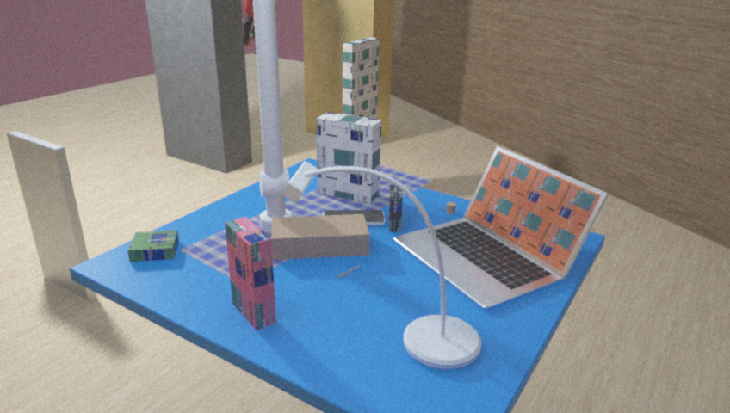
Measured from the camera, the laptop seen at (511,232) is 123 cm away.
The box seen at (251,272) sits 92 cm from the camera.
From where the picture was taken, the point at (430,246) is about 122 cm away.
From the lens, the point at (288,283) is about 110 cm away.
By my estimate, the point at (318,131) is 141 cm from the camera.
The z-distance from the camera to the point at (195,212) is 137 cm.
The box seen at (251,272) and the laptop seen at (511,232) are 59 cm apart.
Looking through the camera, the point at (547,252) is about 115 cm away.
